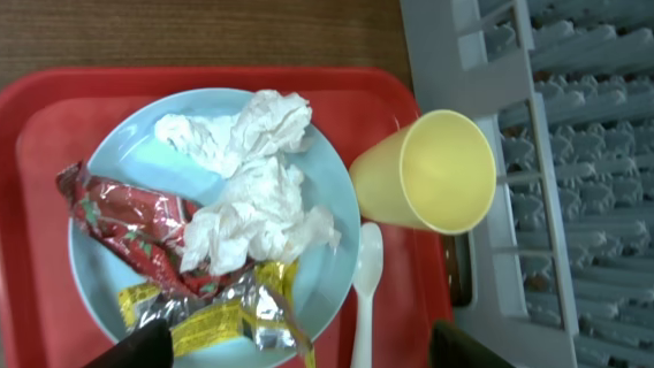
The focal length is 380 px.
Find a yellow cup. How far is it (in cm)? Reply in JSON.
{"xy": [430, 169], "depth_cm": 26.9}
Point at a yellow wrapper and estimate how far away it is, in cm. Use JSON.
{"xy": [222, 319], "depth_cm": 22.6}
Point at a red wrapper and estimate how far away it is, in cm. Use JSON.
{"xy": [130, 222], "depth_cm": 20.9}
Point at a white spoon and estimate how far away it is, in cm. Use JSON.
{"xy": [365, 308], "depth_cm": 28.0}
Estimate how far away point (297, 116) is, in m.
0.224
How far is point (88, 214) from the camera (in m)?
0.197
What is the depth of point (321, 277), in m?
0.273
